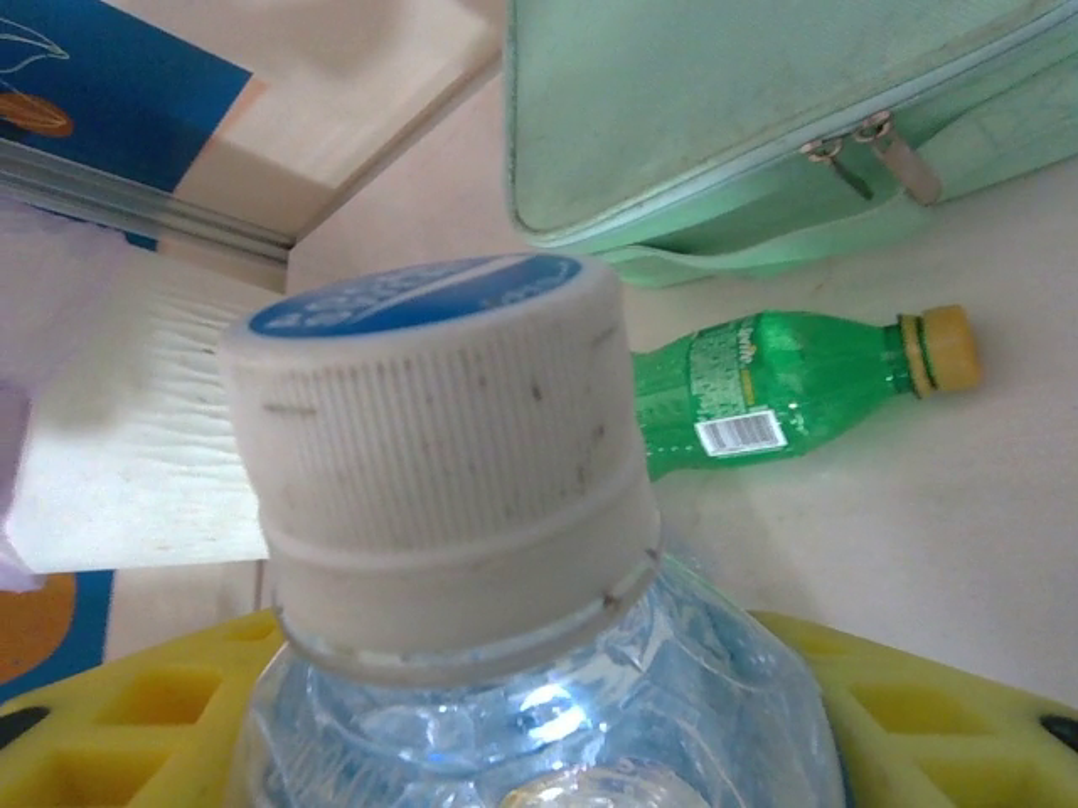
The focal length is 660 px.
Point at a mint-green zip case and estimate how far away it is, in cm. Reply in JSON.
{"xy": [694, 138], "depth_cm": 24.5}
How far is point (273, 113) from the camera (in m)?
0.617
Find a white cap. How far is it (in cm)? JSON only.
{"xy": [435, 419], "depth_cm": 5.6}
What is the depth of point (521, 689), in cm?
6.1
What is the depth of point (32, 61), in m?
0.553
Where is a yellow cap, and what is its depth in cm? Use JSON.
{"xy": [945, 335], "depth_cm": 22.3}
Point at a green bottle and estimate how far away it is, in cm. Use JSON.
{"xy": [768, 386], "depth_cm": 24.4}
